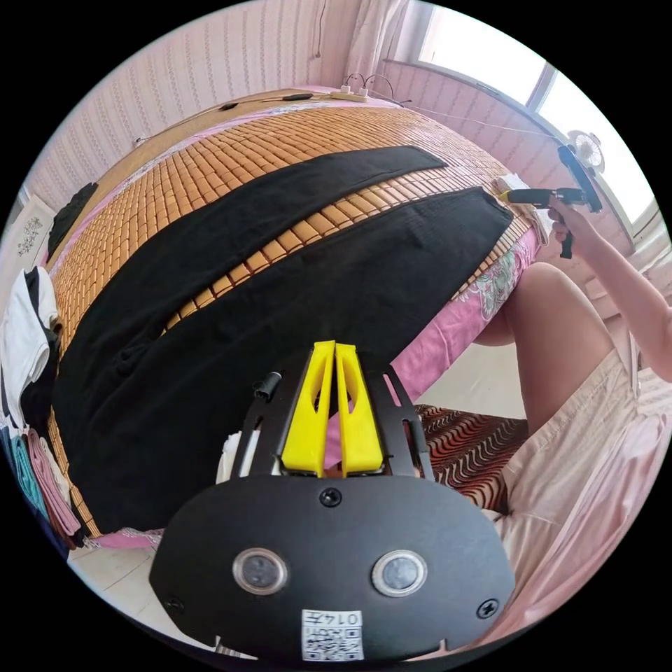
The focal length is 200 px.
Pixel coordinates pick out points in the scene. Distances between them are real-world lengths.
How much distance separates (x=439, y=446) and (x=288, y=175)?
58.1 cm

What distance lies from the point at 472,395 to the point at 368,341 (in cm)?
93.1

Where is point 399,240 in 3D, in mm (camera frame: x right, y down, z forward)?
(82, -136, 234)

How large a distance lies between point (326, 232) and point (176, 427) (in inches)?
11.41

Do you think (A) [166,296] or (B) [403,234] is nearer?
(A) [166,296]

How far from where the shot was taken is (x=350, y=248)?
0.222 metres

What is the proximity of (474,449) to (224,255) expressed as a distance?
1.596ft

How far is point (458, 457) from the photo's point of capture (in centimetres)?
27.1

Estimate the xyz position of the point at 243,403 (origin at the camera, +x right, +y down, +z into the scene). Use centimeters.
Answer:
(-8.9, 5.8, 17.1)

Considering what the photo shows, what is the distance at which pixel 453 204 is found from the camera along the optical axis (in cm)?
28.3

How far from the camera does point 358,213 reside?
0.246 m

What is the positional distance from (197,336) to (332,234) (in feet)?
0.658

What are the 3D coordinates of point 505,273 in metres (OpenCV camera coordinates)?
(0.306, -0.127, 0.269)

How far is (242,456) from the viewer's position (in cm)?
6.0

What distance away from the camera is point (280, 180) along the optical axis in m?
0.255

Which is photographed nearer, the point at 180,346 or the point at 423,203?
the point at 180,346

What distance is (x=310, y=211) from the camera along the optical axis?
238 millimetres

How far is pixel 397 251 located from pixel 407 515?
256 millimetres

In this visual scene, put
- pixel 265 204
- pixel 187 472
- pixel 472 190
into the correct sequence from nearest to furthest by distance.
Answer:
pixel 187 472
pixel 265 204
pixel 472 190

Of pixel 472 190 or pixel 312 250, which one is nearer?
pixel 312 250

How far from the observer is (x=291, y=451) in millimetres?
63

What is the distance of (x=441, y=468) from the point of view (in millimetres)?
269

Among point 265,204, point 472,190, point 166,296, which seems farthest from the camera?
point 472,190
